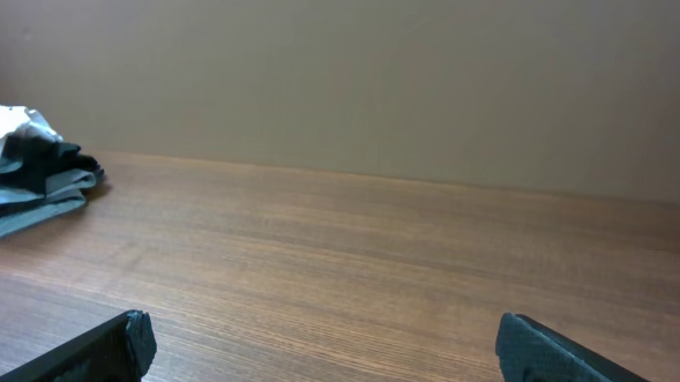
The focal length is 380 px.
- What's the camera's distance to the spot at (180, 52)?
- 633 mm
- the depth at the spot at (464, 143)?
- 572 mm
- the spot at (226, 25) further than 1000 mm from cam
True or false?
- false
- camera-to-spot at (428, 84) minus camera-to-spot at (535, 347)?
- 464 mm
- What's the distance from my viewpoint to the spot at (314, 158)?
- 656 mm
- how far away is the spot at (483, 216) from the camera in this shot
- 511 mm
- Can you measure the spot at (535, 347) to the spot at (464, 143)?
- 522 mm
